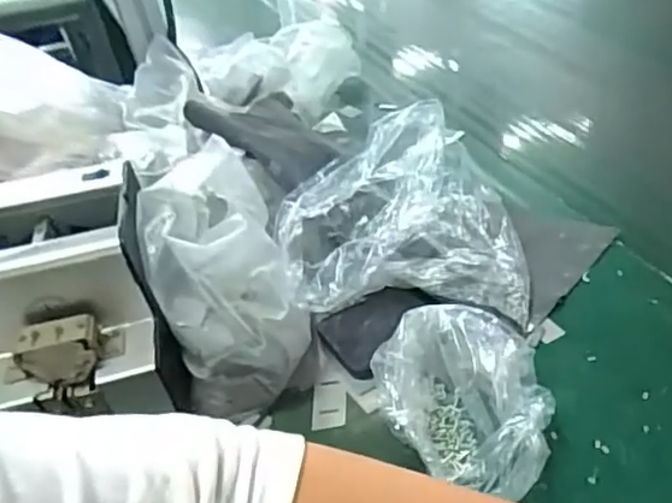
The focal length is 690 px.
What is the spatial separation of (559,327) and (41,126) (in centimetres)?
48.4

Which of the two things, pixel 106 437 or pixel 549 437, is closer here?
pixel 106 437

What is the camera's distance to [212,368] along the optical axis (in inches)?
20.43

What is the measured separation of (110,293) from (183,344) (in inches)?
2.36

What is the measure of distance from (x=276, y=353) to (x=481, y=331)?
0.154 meters

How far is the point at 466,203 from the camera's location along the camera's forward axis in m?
0.717

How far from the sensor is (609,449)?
0.462 meters

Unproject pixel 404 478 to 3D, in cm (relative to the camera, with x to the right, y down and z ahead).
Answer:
(3.4, 11.3, 33.2)

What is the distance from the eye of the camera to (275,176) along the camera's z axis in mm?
662

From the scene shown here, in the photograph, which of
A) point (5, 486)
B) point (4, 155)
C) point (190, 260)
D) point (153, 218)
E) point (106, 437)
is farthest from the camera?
point (4, 155)

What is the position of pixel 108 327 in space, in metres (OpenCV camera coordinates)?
(-0.156, 0.058, 0.534)

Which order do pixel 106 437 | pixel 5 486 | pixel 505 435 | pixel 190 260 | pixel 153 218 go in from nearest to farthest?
1. pixel 5 486
2. pixel 106 437
3. pixel 505 435
4. pixel 190 260
5. pixel 153 218

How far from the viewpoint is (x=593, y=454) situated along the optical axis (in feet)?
1.519

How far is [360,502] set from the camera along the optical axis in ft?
1.046

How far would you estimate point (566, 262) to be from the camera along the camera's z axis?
24.87 inches

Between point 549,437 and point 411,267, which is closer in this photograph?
point 549,437

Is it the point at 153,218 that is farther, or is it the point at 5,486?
the point at 153,218

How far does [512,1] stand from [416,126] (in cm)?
87.5

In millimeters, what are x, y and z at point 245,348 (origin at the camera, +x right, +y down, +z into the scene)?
(-61, 72, 516)

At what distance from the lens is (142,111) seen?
76.1 cm

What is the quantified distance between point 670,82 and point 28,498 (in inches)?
40.83

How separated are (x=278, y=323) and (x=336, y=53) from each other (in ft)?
1.742

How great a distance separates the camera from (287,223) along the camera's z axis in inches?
21.72
